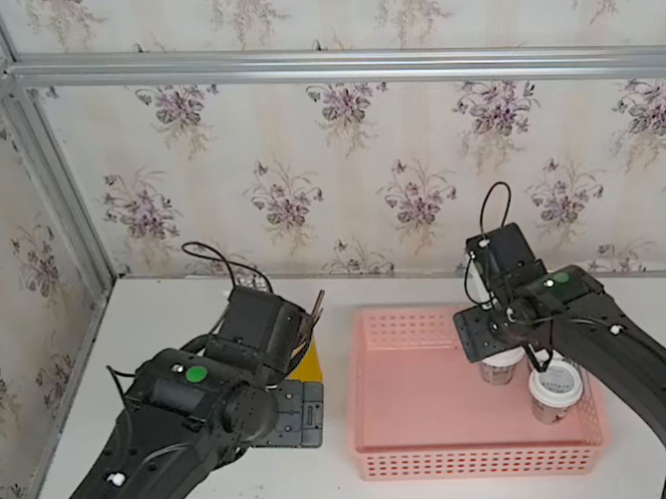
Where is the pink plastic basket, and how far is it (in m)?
(414, 417), 1.046 m
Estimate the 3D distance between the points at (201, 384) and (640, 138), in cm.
81.3
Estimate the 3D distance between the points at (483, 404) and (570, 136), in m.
0.415
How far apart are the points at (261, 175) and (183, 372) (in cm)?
65.3
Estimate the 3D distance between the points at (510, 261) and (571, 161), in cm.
40.6
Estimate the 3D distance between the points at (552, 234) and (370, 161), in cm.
32.8
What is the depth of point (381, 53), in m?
0.972
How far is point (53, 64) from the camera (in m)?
0.961
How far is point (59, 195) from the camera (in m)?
1.096
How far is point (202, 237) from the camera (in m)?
1.202
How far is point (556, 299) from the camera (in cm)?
71.3
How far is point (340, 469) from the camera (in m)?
1.002
